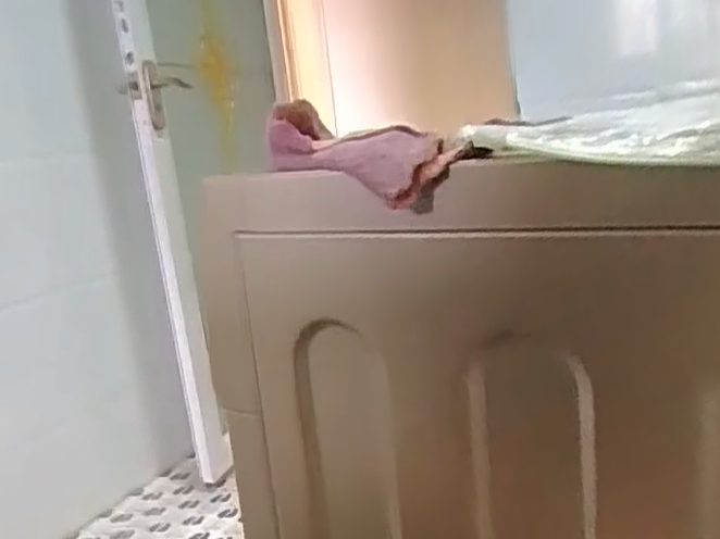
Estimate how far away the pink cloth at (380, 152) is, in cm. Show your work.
Endpoints: (267, 126), (445, 174)
Actual size: about 9.0 cm
Size in the image = sqrt((445 - 267)^2 + (174 - 126)^2) = 184 px
Focal length: about 710 px
Distance = focal length * actual size / size in the image = 710 * 9.0 / 184 = 34.7 cm
